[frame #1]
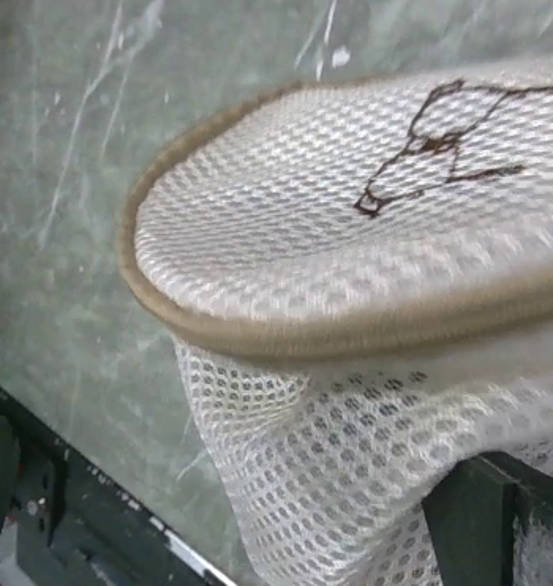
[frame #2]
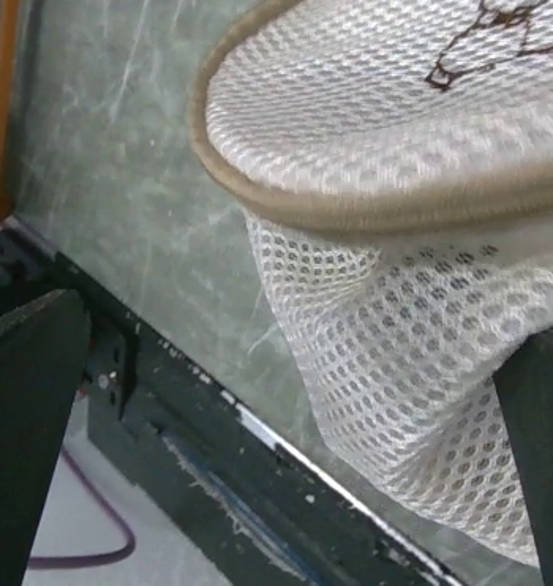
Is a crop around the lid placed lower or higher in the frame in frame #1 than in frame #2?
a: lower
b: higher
a
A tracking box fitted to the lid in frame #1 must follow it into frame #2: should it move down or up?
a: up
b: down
a
